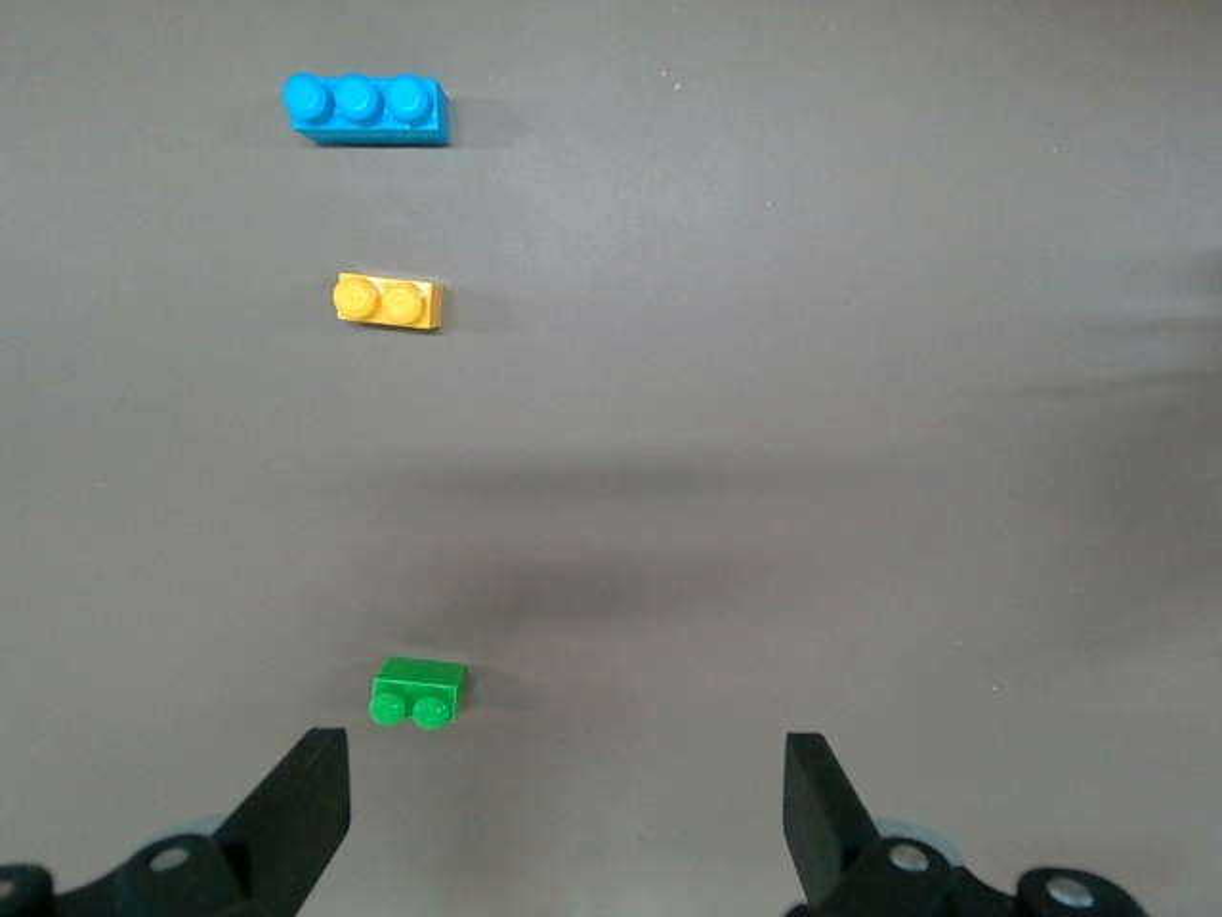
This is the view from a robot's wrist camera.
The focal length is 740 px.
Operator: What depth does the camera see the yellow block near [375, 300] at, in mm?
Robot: 487 millimeters.
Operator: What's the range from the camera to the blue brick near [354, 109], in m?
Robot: 0.457 meters.
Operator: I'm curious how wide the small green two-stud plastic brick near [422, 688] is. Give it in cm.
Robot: 6.6 centimeters.
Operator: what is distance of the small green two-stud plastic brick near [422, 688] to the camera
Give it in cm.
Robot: 55.3 centimeters.
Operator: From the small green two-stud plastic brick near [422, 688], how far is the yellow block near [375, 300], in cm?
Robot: 28.4 centimeters.
